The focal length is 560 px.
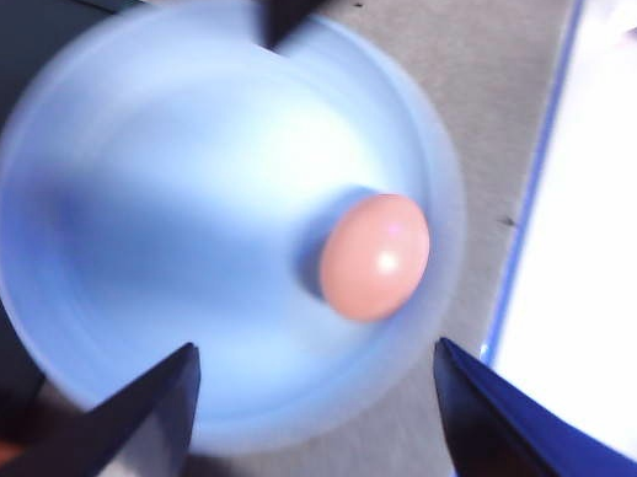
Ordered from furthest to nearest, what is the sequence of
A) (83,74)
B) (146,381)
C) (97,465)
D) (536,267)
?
1. (536,267)
2. (83,74)
3. (146,381)
4. (97,465)

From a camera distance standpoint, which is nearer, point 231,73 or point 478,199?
point 231,73

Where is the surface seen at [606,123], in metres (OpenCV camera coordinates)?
(0.173, -0.069, 0.333)

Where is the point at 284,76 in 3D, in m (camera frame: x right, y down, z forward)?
(-0.015, -0.073, 0.252)

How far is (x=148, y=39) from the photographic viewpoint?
24.0 cm

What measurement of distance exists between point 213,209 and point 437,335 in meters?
0.148

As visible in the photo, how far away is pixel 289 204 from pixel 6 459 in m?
0.165

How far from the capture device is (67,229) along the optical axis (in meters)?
0.244

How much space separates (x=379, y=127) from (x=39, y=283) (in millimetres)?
161

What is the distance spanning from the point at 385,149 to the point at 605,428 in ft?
0.645

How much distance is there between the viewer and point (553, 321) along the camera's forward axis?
316 millimetres

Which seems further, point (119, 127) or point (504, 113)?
point (504, 113)

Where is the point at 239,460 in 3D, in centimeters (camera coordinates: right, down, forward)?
(-4.3, 12.0, 30.9)

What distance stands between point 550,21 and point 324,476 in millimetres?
302

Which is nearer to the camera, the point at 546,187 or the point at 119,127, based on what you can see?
the point at 119,127

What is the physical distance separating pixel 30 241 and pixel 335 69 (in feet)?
0.486

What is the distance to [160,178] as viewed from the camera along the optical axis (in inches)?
9.85

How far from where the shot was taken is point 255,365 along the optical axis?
0.251 m

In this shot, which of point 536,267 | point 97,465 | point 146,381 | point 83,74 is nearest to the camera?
point 97,465

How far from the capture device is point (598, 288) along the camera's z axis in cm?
31.8

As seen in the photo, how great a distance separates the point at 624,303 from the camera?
1.039ft

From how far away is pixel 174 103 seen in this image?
252 mm

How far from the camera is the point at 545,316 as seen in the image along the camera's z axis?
31.6 centimetres
